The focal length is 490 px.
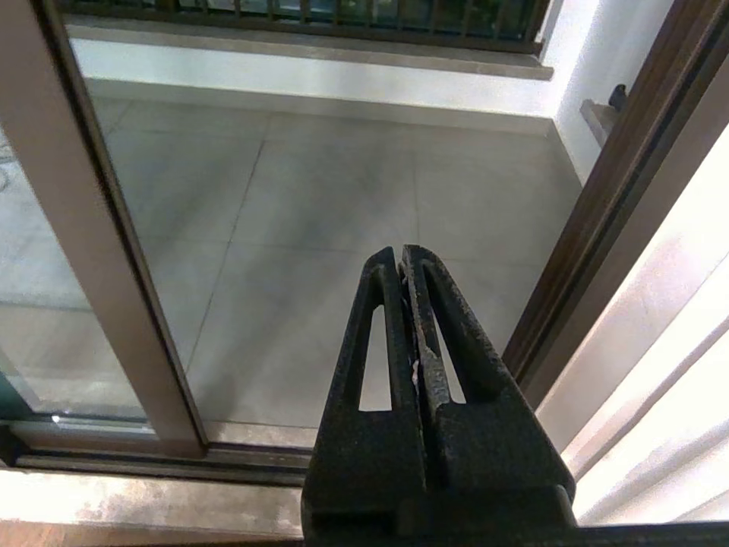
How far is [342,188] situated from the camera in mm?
1715

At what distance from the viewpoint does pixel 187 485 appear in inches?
40.11

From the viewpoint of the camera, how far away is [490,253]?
1.547 m

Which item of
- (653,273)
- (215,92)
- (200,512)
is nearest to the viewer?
(653,273)

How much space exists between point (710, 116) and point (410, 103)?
1.783 m

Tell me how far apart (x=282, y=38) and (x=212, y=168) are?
62.2cm

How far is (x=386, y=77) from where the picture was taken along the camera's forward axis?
1.997 meters

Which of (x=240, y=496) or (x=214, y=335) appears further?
(x=214, y=335)

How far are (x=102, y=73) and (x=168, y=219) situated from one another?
0.921 meters

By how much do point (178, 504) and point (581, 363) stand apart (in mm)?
834

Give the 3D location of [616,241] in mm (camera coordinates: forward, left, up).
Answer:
(499, -257, 33)

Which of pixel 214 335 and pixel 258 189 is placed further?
pixel 258 189

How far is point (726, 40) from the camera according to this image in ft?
1.293

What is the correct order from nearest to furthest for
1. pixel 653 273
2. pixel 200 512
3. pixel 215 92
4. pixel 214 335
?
pixel 653 273, pixel 200 512, pixel 214 335, pixel 215 92

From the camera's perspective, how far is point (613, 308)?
0.561 metres

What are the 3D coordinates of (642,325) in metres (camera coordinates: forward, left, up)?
(0.513, -0.291, -0.055)

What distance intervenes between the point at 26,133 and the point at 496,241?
1.334 m

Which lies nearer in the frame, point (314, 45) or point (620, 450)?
point (620, 450)

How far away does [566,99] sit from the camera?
6.585ft

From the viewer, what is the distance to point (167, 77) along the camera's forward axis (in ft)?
6.618

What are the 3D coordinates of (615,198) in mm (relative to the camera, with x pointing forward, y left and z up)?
(532, -272, 81)

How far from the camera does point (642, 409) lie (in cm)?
56.1

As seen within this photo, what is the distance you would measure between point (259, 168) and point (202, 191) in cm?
22.4
